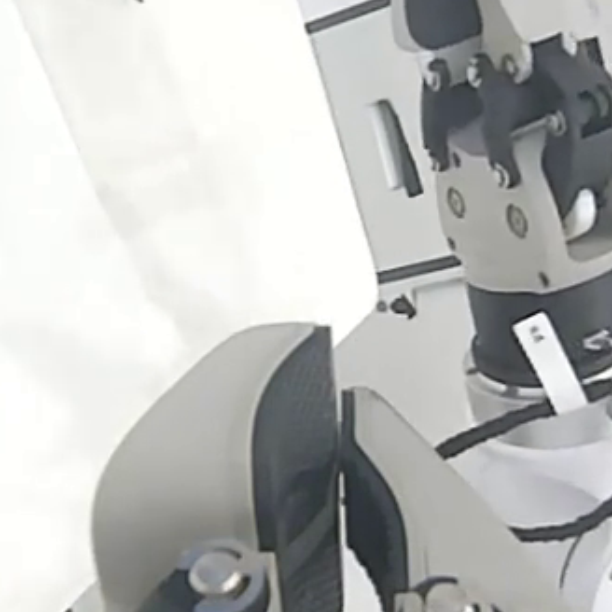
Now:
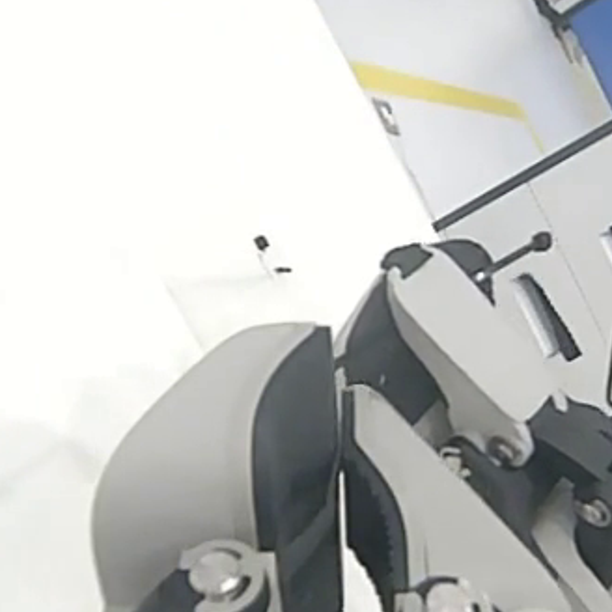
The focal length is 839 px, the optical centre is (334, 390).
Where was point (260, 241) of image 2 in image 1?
out of view
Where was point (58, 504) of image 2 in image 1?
out of view
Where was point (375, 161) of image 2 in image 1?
out of view
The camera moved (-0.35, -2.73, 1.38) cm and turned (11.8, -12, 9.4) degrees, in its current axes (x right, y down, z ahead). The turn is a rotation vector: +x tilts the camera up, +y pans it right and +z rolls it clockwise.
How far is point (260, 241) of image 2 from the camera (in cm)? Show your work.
In image 1: out of view, so can't triangulate
Depth by eye ≈ 38.5 cm
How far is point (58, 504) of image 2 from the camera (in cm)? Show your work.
In image 1: out of view, so can't triangulate
Depth by eye ≈ 24.0 cm
